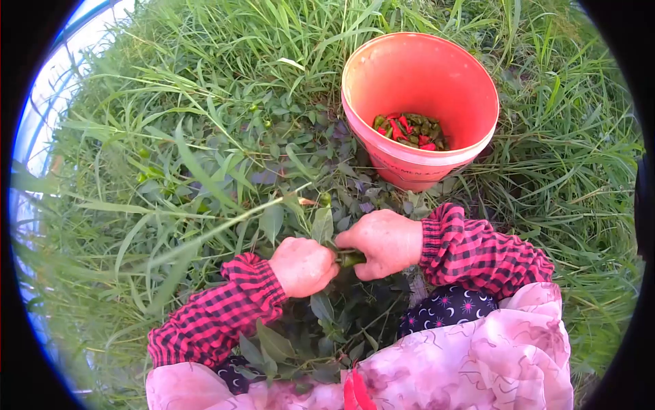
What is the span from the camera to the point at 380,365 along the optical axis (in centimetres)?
18.9

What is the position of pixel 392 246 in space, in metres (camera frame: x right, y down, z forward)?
(0.069, 0.044, 0.226)

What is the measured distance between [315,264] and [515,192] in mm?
690

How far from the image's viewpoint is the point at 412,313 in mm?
252

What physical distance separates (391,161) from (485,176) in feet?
1.175

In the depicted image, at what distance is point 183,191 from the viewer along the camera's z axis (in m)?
0.397

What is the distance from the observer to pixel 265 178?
60.1cm

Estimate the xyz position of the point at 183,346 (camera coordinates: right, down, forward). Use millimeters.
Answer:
(-175, 166, 162)

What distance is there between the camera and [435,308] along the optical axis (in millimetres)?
220

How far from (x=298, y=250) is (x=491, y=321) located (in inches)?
9.73

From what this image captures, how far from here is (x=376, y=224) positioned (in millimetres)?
246

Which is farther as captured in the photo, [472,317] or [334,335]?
[334,335]

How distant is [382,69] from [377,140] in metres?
0.268

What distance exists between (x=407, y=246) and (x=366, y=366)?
0.156 m

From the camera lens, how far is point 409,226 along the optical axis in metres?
0.234

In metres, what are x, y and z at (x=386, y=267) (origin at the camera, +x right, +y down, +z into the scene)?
(0.065, 0.070, 0.231)

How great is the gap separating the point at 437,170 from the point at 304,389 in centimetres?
43.8

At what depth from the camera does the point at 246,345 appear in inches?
7.19

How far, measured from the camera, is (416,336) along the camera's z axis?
208 mm
